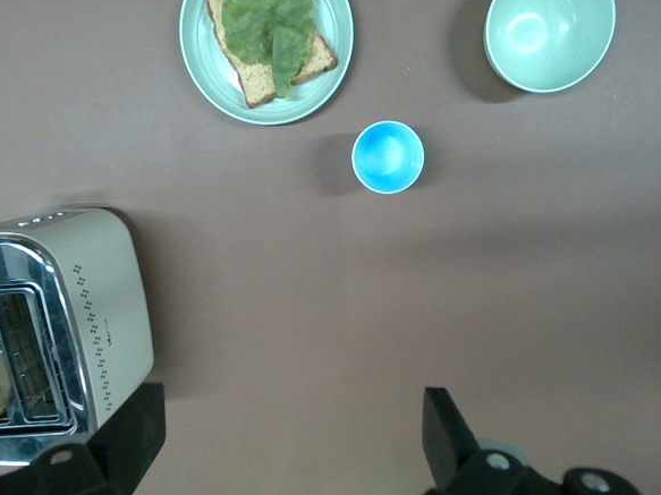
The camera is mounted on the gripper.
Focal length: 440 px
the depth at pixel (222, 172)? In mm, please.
Close to 559 millimeters.

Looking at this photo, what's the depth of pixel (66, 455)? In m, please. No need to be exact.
About 0.10 meters.

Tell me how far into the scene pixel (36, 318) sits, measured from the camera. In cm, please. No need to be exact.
It's roughly 42 centimeters from the lens.

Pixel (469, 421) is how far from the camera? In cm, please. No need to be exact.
The depth is 65 centimeters.

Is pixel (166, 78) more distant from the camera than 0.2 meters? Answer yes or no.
Yes.

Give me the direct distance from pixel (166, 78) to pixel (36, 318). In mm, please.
About 309 millimeters, straight-line.

